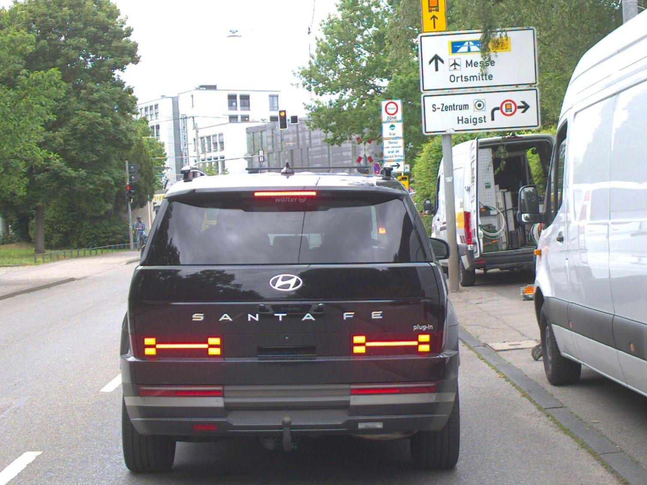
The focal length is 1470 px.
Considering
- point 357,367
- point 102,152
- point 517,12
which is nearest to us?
point 357,367

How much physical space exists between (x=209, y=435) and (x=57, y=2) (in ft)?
184

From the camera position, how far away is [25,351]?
54.5ft

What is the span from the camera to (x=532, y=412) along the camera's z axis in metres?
10.8

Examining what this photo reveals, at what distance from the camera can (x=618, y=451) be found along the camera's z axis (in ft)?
29.0

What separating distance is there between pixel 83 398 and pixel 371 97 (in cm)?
5293

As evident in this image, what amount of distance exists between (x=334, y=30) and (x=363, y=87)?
367cm

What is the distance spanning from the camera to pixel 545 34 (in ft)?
81.5

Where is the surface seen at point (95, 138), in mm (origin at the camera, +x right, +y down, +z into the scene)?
(-9487, -4276, 61062)

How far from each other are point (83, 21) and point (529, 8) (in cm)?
3635

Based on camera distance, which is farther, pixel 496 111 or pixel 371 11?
pixel 371 11

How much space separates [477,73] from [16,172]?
59.9 ft

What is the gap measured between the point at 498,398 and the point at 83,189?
53.3 m

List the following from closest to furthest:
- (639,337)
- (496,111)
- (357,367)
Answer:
(357,367), (639,337), (496,111)

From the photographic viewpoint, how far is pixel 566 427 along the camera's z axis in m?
10.1

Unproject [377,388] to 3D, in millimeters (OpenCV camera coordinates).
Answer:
(273, 730, 7409)

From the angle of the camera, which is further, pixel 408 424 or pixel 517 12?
pixel 517 12

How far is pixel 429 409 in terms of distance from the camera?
7.46 m

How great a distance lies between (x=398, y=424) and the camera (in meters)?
7.44

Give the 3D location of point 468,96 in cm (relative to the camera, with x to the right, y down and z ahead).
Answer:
(248, -247, 2509)

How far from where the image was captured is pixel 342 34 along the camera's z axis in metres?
65.6

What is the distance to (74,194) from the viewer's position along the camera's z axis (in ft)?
209

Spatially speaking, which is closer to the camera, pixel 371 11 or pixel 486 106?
pixel 486 106
